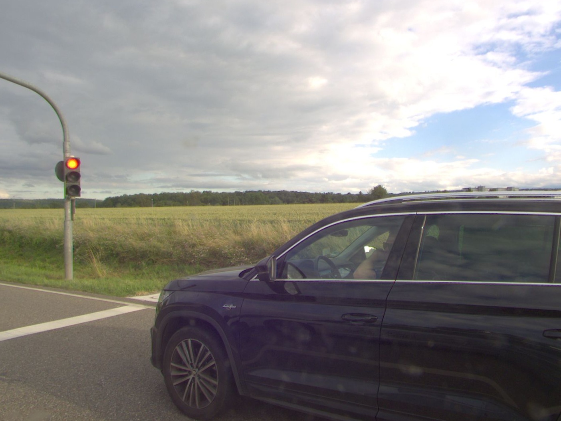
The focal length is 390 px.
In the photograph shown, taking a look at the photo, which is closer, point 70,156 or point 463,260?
point 463,260

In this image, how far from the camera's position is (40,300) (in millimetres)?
7980

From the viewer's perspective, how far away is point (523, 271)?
2230 millimetres

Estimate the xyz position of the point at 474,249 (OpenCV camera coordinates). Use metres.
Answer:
(1.13, 0.22, 2.27)

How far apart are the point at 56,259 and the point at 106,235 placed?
8.82 ft

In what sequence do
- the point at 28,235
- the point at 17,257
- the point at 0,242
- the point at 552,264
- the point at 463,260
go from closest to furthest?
1. the point at 552,264
2. the point at 463,260
3. the point at 17,257
4. the point at 28,235
5. the point at 0,242

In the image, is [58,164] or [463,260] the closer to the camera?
[463,260]

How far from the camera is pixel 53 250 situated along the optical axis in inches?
705

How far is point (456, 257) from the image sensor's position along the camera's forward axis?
7.35 ft

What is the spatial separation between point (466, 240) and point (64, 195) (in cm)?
1187

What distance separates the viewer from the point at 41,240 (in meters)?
19.0

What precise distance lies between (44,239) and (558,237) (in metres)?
21.3

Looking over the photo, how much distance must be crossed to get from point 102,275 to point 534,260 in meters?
12.5

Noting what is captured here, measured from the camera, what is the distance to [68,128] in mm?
11652

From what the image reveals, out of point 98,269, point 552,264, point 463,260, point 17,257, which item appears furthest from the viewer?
point 17,257

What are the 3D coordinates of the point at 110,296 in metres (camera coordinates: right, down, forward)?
(-3.64, 1.78, 8.41)

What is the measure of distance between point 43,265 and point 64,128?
701 centimetres

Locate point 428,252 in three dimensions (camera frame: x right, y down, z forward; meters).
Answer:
(0.90, 0.25, 2.36)

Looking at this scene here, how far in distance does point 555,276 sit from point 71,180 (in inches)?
477

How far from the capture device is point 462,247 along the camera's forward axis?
2218mm

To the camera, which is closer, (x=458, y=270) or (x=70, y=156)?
(x=458, y=270)

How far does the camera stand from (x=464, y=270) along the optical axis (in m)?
2.14

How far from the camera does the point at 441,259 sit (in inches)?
89.1
